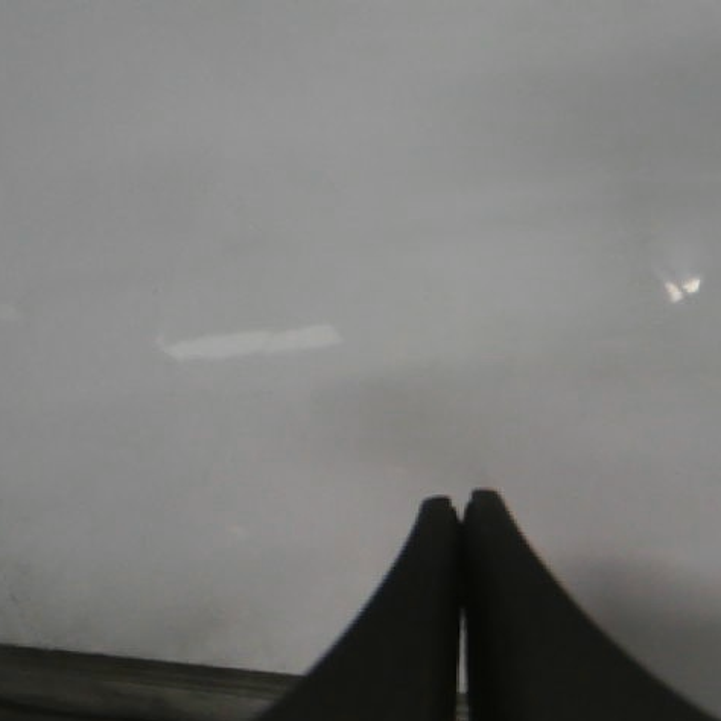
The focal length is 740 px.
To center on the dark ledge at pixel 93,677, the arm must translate left.
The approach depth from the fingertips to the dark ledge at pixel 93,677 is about one hundred five millimetres.
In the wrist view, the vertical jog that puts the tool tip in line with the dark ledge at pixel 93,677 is one hundred twenty-five millimetres down.
